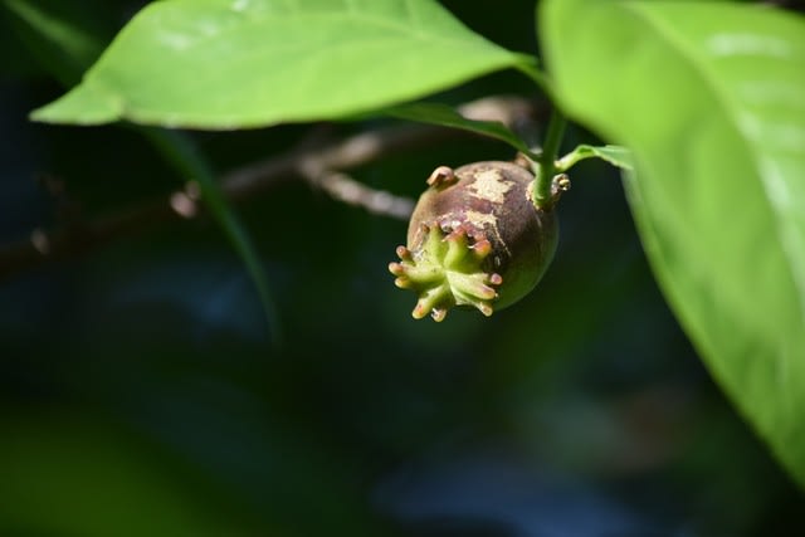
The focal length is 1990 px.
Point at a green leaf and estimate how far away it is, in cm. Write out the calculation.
Position in the image: (220, 213)
Edges: (165, 130), (281, 341)
Size in the image = √((281 − 165)² + (341 − 130)²) = 241 px
Real size ≈ 4.5 cm
Distance from the camera = focal length × real size ÷ size in the image = 1990 × 4.5 ÷ 241 = 37.2 cm
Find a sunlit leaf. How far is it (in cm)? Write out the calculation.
Position in the image: (457, 122)
Edges: (384, 111), (530, 149)
Size in the image = √((530 − 384)² + (149 − 111)²) = 151 px
Real size ≈ 2.3 cm
Distance from the camera = focal length × real size ÷ size in the image = 1990 × 2.3 ÷ 151 = 30.3 cm
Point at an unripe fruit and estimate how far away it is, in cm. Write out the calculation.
Position in the image: (476, 239)
Edges: (413, 312), (565, 179)
Size in the image = √((565 − 413)² + (312 − 179)²) = 202 px
Real size ≈ 3.1 cm
Distance from the camera = focal length × real size ÷ size in the image = 1990 × 3.1 ÷ 202 = 30.5 cm
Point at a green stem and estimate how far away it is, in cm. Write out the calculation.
Position in the image: (549, 161)
Edges: (540, 208), (557, 110)
Size in the image = √((557 − 540)² + (208 − 110)²) = 99 px
Real size ≈ 1.5 cm
Distance from the camera = focal length × real size ÷ size in the image = 1990 × 1.5 ÷ 99 = 30.2 cm
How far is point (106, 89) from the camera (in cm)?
26.7
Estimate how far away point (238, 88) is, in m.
0.26
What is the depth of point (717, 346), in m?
0.25
